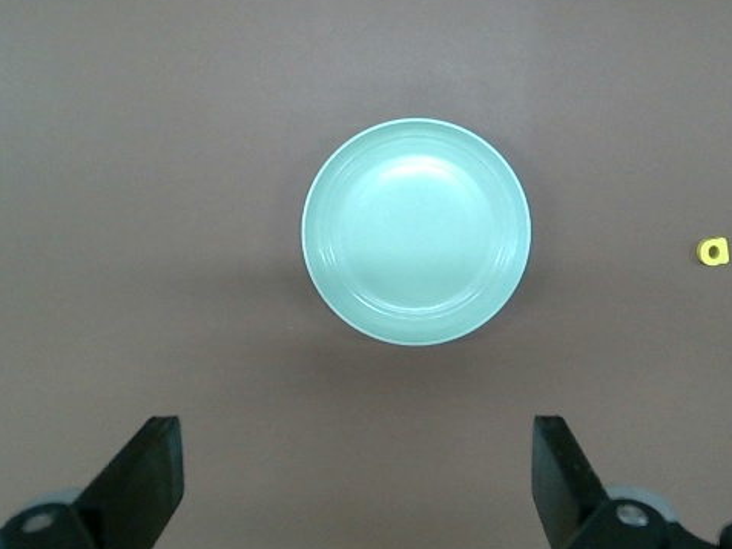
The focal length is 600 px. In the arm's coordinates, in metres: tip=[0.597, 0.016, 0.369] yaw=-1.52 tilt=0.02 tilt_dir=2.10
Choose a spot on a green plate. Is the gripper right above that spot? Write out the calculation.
Green plate: pixel (416, 220)
Where the gripper would land: (394, 232)
Gap right in the image ≈ 0.020 m
Gap up in the image ≈ 0.011 m
Image right, in the arm's axes = (cos(yaw), sin(yaw)) = (cos(-1.52), sin(-1.52)) = (0.051, -0.999)
Image up, in the arm's axes = (-sin(yaw), cos(yaw)) = (0.999, 0.051)
Move = gap right × image right + gap up × image up = 0.020 × (0.051, -0.999) + 0.011 × (0.999, 0.051) = (0.012, -0.019) m
Target = tip + move = (0.597, 0.016) + (0.012, -0.019) = (0.609, -0.003) m
Distance to move = √(0.012² + (-0.019)²) = 0.022 m
Lined up (within 0.02 m)? 0.022 ≥ 0.02, so no
